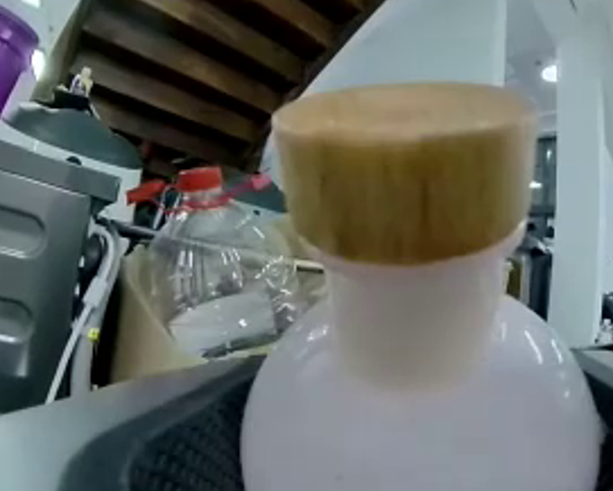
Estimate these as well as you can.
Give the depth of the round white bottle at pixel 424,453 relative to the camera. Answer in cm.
6.4 centimeters.
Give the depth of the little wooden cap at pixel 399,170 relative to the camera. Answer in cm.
4.6 centimeters.
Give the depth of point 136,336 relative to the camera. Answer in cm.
48.9 centimeters.
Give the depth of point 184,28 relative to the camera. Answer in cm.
164.4 centimeters.
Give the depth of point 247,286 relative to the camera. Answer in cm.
52.6 centimeters.
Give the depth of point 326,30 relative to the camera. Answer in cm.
172.1 centimeters.
